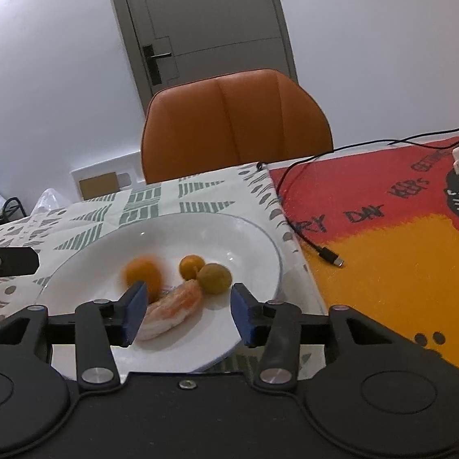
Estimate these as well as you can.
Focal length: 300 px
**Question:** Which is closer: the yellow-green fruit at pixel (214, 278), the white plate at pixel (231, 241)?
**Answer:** the yellow-green fruit

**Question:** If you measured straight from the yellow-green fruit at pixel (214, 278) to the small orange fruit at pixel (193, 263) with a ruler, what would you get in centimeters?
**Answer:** 3 cm

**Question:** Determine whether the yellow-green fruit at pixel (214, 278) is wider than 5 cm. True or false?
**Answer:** false

